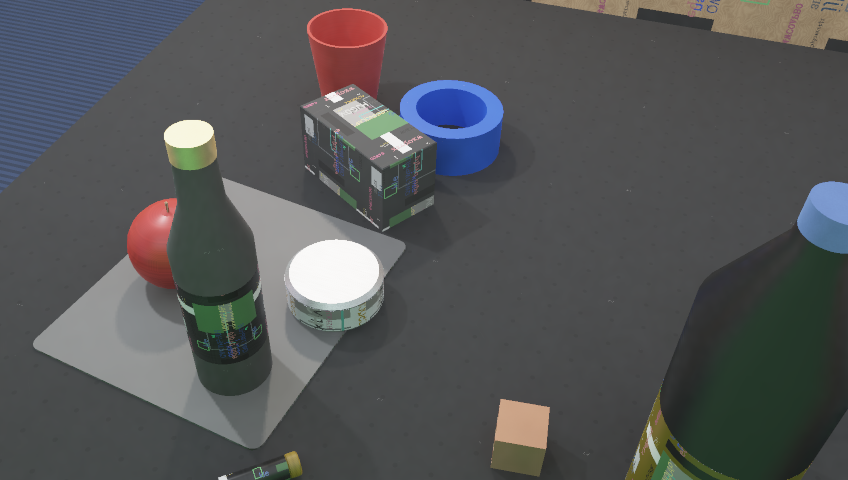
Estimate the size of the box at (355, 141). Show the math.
Real size ≈ 15.9 cm
Edge pixels: (308, 102), (430, 204)
Size in the image = √((430 − 308)² + (204 − 102)²) = 159 px
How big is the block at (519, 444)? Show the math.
Real size ≈ 5.0 cm
Edge pixels: (515, 471), (526, 403)
Size in the image = √((526 − 515)² + (471 − 403)²) = 69 px
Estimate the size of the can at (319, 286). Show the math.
Real size ≈ 8.2 cm
Edge pixels: (285, 286), (383, 286)
Size in the image = 383 − 285 = 98 px
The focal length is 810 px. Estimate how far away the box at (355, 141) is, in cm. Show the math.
Depth = focal length × real size ÷ size in the image = 810 × 15.9 ÷ 159 = 81.0 cm
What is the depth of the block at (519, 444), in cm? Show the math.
Depth = focal length × real size ÷ size in the image = 810 × 5.0 ÷ 69 = 58.7 cm
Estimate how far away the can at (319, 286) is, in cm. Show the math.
Depth = focal length × real size ÷ size in the image = 810 × 8.2 ÷ 98 = 67.8 cm
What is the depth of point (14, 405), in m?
0.628
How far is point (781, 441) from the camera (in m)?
0.400
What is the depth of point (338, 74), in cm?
88.0
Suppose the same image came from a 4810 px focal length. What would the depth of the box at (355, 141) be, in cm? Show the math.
Depth = focal length × real size ÷ size in the image = 4810 × 15.9 ÷ 159 = 481.0 cm
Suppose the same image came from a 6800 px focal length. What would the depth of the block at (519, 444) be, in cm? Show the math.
Depth = focal length × real size ÷ size in the image = 6800 × 5.0 ÷ 69 = 492.8 cm
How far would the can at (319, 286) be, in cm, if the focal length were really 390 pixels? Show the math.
Depth = focal length × real size ÷ size in the image = 390 × 8.2 ÷ 98 = 32.6 cm
